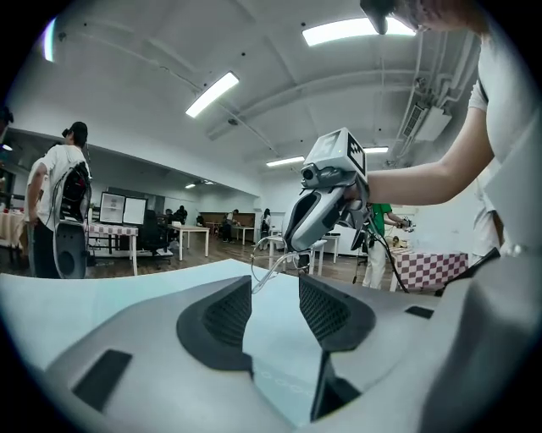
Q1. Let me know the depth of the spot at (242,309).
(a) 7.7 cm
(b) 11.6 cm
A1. a

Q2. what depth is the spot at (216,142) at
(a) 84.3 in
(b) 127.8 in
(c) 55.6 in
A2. b

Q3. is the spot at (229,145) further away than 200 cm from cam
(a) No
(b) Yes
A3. b

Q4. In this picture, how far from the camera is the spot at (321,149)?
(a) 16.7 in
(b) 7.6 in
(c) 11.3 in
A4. b

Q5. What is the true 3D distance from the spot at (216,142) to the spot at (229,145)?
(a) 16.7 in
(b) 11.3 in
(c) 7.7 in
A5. a

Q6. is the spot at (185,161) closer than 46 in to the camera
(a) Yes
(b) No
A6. b

